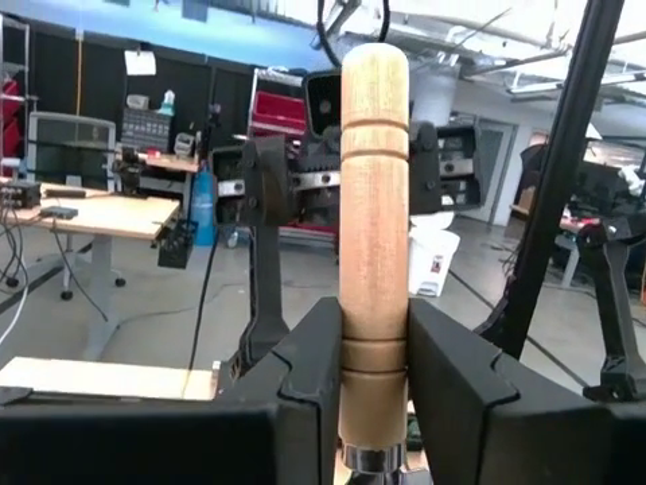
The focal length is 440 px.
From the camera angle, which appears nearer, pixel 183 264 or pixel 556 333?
pixel 183 264

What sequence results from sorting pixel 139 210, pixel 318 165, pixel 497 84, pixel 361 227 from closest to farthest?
1. pixel 361 227
2. pixel 318 165
3. pixel 139 210
4. pixel 497 84

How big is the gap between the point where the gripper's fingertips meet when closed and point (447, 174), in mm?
203

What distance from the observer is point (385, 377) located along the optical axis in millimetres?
95

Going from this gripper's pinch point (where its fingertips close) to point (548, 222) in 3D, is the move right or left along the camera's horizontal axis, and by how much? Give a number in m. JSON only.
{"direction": "right", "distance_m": 0.301}

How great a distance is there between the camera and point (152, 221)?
198.1 centimetres

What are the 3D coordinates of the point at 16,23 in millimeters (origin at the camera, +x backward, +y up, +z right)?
(-4205, 2083, -2916)

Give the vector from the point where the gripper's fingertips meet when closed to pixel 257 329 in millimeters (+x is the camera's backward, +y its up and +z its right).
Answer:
(-495, -100, -103)

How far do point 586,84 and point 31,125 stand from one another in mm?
2986

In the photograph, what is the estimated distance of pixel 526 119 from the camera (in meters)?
5.47

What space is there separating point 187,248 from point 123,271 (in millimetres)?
1524

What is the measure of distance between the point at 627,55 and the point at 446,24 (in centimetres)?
195.4

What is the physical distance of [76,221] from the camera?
1.77 metres

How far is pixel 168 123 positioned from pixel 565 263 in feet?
15.91

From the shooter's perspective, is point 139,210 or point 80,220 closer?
point 80,220

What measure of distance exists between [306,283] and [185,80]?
2472 mm

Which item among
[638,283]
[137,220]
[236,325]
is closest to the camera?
[137,220]

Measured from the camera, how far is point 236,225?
317 mm

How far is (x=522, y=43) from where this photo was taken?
15.875ft

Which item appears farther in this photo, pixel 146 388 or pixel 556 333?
pixel 556 333

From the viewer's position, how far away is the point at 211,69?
176.96 inches

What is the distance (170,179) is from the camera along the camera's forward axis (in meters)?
4.12

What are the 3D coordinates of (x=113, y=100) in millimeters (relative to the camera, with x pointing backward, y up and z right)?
(-4466, 1442, -2124)

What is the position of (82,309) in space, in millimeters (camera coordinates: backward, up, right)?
(-2713, -412, -1484)

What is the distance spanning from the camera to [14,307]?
8.541 feet

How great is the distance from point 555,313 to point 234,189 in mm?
4584

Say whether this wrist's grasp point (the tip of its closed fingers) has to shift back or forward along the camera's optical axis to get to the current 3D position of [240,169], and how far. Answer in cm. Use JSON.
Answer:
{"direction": "forward", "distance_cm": 20.9}
